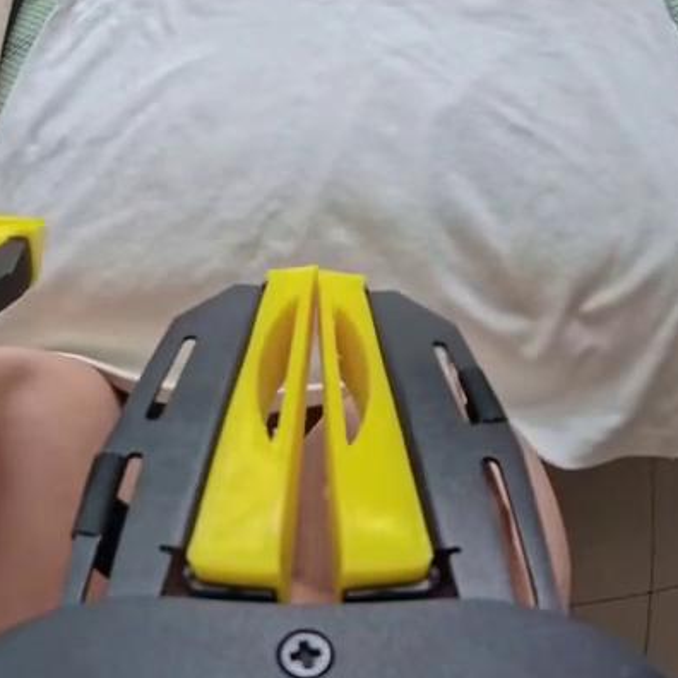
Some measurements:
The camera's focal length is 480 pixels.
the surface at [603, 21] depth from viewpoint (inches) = 8.5
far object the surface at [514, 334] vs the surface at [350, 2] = surface at [350, 2]
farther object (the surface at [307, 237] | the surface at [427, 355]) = surface at [307, 237]
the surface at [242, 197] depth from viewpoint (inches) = 8.6
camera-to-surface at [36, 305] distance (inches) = 9.2
